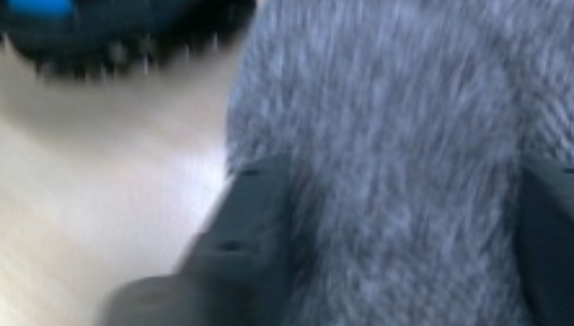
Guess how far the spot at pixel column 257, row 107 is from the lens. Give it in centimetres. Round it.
14 centimetres
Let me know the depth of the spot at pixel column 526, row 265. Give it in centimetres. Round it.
9 centimetres
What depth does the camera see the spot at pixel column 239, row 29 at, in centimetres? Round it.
16 centimetres
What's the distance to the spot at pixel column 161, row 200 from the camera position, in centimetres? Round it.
14 centimetres
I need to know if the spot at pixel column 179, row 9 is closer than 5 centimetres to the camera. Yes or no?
no
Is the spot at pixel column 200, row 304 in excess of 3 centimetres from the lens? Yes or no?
yes
